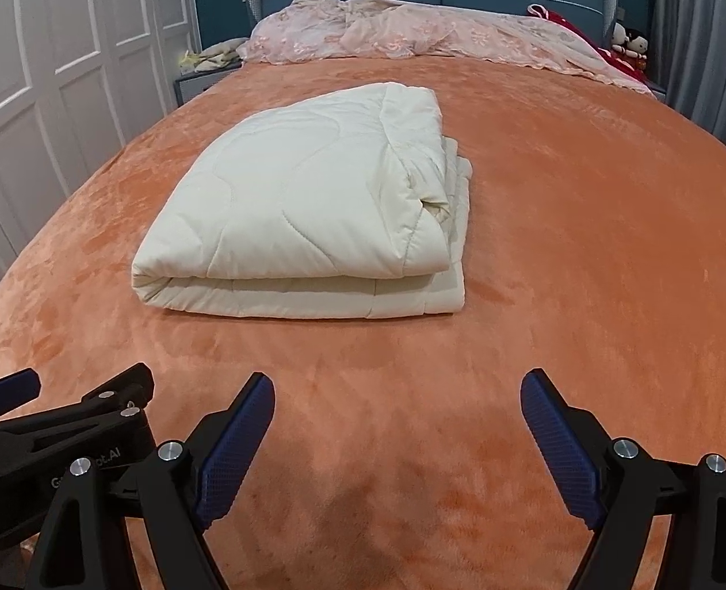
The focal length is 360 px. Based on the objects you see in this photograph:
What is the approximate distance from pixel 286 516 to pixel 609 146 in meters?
0.71

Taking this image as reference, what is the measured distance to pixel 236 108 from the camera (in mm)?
722

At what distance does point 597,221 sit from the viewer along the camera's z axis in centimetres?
33.0

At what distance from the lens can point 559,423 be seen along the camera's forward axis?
0.08 metres

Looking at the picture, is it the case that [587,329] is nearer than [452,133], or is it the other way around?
[587,329]

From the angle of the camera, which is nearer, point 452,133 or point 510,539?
point 510,539

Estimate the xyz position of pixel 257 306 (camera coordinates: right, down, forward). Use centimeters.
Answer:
(-7.9, 0.9, 26.0)

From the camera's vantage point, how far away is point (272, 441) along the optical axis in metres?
0.20

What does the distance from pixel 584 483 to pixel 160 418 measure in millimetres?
249

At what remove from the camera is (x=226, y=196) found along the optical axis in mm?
240

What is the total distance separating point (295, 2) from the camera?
1.20 meters

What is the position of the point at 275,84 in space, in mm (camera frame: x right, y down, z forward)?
(-265, -598, 875)

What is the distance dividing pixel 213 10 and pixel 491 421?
235.0 centimetres

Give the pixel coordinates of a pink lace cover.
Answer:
(425, 35)

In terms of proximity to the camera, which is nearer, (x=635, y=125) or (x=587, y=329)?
(x=587, y=329)

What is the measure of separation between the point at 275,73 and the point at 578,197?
1.07 meters

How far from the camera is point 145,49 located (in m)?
1.18

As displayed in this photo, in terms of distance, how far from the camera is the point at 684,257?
0.914 ft
